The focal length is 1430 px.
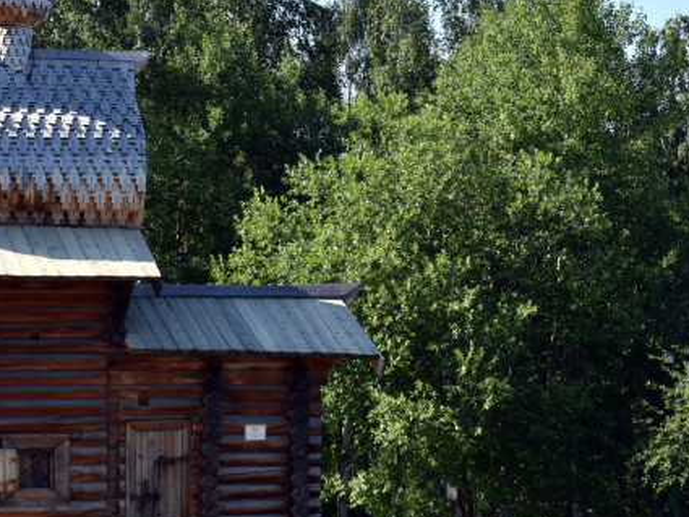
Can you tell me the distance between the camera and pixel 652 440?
100 feet

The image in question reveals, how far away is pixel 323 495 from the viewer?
110ft

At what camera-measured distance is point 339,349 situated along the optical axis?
21.1 metres

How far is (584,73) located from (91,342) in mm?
17471

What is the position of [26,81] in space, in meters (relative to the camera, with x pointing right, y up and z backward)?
(-4.99, 2.78, -22.69)

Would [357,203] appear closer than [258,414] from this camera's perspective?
No

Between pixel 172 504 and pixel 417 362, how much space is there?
8.81 meters

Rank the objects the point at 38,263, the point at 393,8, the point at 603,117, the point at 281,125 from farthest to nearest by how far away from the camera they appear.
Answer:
the point at 393,8
the point at 281,125
the point at 603,117
the point at 38,263

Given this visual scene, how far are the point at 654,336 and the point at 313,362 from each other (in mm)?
13112

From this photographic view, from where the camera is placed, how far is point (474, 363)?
28.0 m

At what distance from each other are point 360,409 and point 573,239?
622 cm

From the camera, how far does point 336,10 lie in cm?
5421

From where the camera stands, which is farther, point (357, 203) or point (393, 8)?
point (393, 8)

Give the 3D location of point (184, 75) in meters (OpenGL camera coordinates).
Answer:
(-4.61, 5.27, -41.33)

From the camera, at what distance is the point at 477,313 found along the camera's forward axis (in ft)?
92.6

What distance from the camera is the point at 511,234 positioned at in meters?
30.8

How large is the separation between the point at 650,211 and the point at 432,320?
7.94m

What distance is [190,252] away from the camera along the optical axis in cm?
4053

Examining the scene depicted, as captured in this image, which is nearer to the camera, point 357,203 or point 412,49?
point 357,203

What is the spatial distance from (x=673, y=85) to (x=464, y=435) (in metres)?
19.1

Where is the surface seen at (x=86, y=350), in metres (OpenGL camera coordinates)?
(-3.67, -1.31, -20.71)

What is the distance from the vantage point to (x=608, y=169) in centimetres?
3485

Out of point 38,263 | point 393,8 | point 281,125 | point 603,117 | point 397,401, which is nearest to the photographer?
point 38,263
